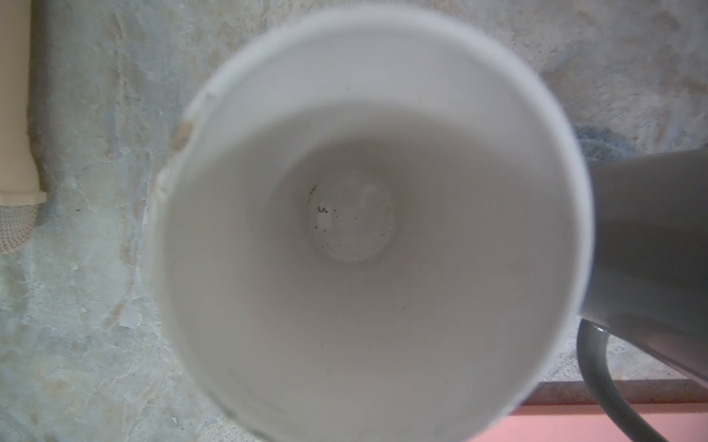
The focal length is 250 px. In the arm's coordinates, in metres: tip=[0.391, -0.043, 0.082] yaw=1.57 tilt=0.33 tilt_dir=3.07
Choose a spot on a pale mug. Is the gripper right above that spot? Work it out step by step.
Pale mug: pixel (368, 230)
Spot straight below the gripper: (341, 295)
Error right in the picture ≈ 0.016 m
Error up in the picture ≈ 0.043 m
Picture right, in the arm's axes = (cos(yaw), sin(yaw)) = (cos(1.57), sin(1.57)) = (0.001, 1.000)
Picture up, in the arm's axes = (-sin(yaw), cos(yaw)) = (-1.000, 0.001)
Move = error right · picture right + error up · picture up = 0.016 · (0.001, 1.000) + 0.043 · (-1.000, 0.001) = (-0.043, 0.016) m
Target = tip + move = (0.391, -0.043) + (-0.043, 0.016) = (0.348, -0.027) m
Length of the move = √((-0.043)² + 0.016²) = 0.046 m
Lined up (within 0.02 m)? 0.046 ≥ 0.02, so no
